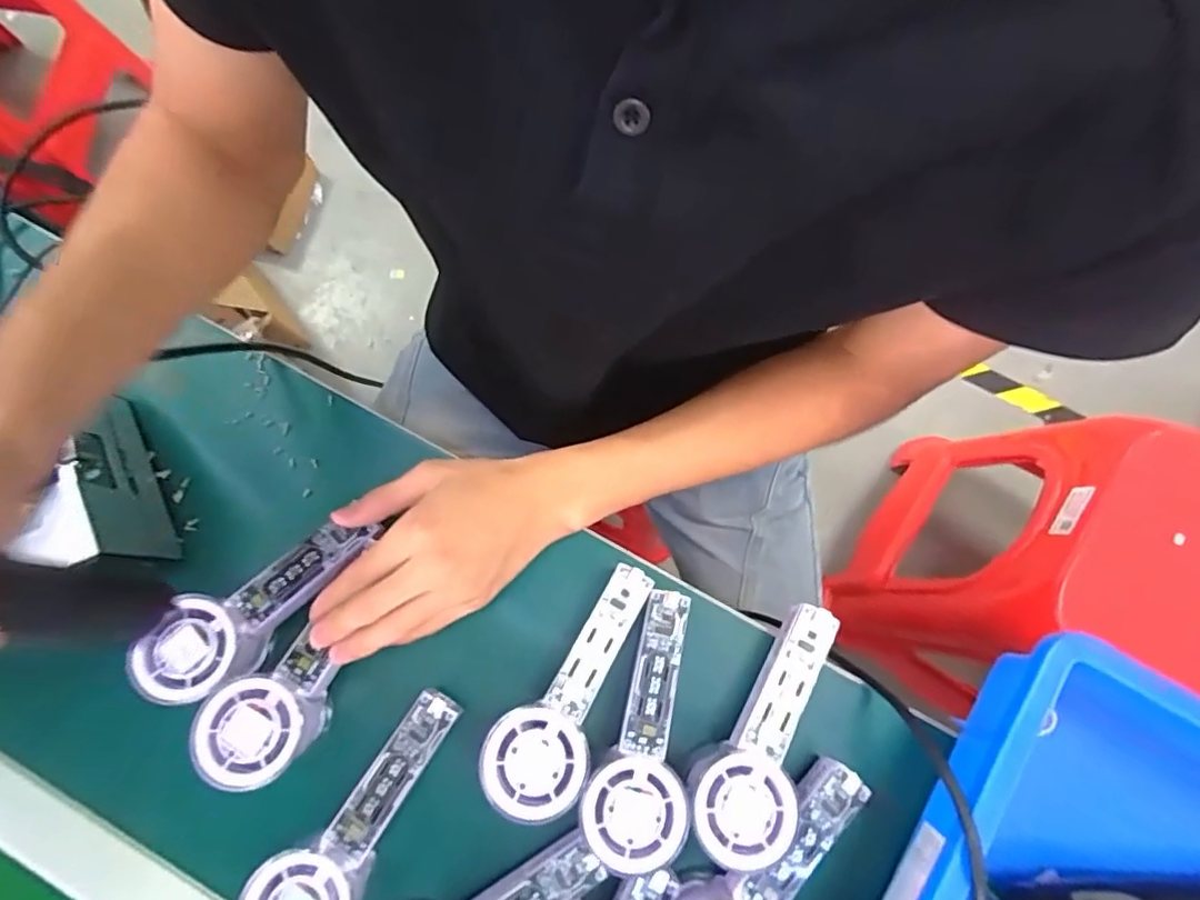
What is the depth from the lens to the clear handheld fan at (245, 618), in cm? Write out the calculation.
Edge pixels: (126, 672), (383, 528)
Actual size parallel to the image plane ≈ 17.4 cm
Size in the image = √((383 − 126)² + (672 − 528)²) = 295 px
Focal length ≈ 640 px
Distance = focal length × actual size ÷ size in the image = 640 × 17.4 ÷ 295 = 37.7 cm
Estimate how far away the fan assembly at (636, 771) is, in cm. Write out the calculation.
Edge pixels: (654, 590), (654, 872)
Actual size parallel to the image plane ≈ 16.5 cm
Size in the image = 872 − 590 = 282 px
Distance = focal length × actual size ÷ size in the image = 640 × 16.5 ÷ 282 = 37.4 cm
